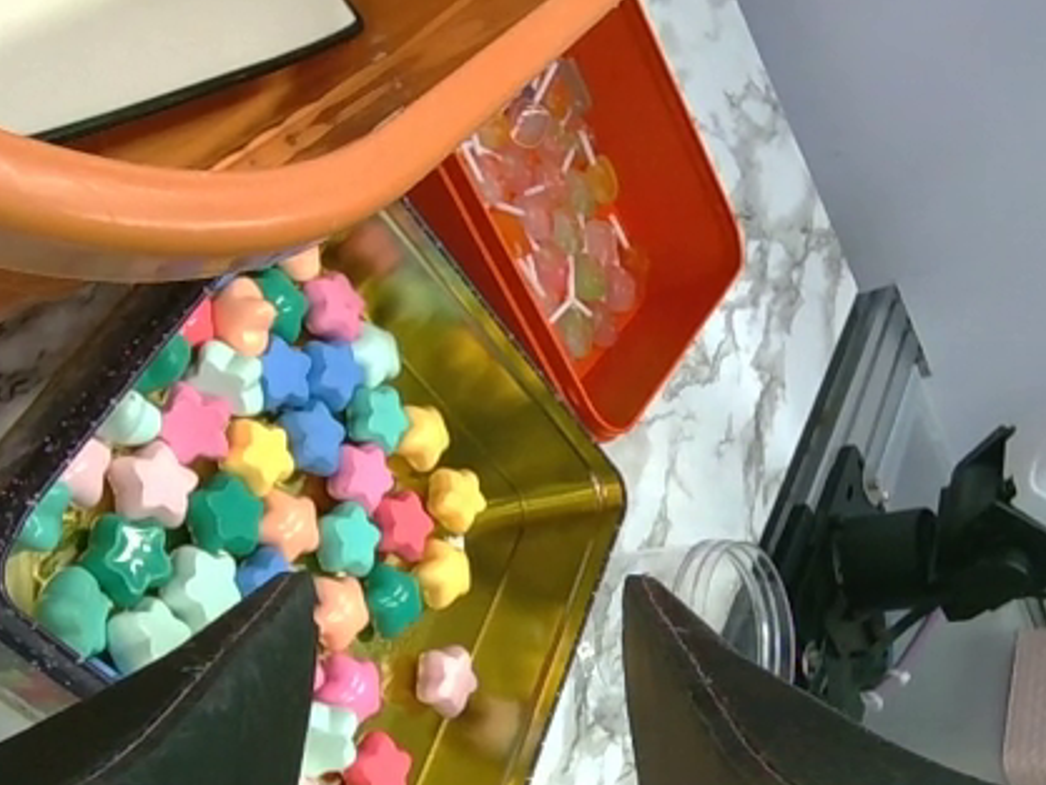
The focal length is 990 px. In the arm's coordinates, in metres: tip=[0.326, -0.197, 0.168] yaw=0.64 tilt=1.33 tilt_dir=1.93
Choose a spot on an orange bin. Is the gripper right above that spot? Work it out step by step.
Orange bin: pixel (79, 186)
Going straight down, the gripper lands at: (34, 679)
Offset right in the image ≈ -0.075 m, ignoring height (the point only appears right of the landing spot because of the viewpoint)
Offset up in the image ≈ 0.023 m
Image right, in the arm's axes = (cos(yaw), sin(yaw)) = (cos(0.64), sin(0.64)) = (0.802, 0.597)
Image up, in the arm's axes = (-sin(yaw), cos(yaw)) = (-0.597, 0.802)
Move = offset right · image right + offset up · image up = -0.075 · (0.802, 0.597) + 0.023 · (-0.597, 0.802) = (-0.074, -0.026) m
New position = tip + move = (0.326, -0.197) + (-0.074, -0.026) = (0.252, -0.223) m
Length of the move = √((-0.074)² + (-0.026)²) = 0.078 m
Lined up (within 0.02 m)? 0.078 ≥ 0.02, so no
